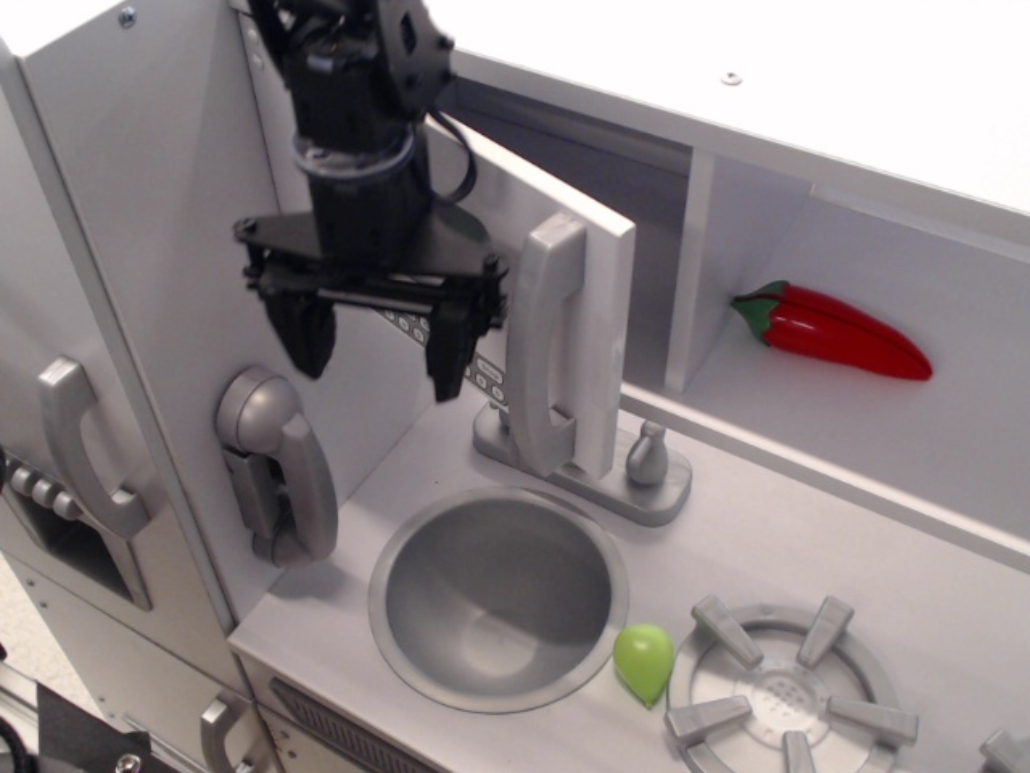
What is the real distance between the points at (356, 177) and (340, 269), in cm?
4.9
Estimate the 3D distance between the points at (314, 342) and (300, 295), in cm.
3.1
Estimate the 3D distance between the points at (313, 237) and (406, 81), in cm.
8.4
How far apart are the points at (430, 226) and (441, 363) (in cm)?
5.2
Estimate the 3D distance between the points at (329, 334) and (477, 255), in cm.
9.0
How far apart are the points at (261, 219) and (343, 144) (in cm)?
7.1
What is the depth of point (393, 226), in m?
0.338
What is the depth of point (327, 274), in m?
0.375
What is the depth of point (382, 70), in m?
0.288
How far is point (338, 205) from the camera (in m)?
0.331
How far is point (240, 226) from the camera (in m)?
0.365
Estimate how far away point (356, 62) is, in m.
0.294
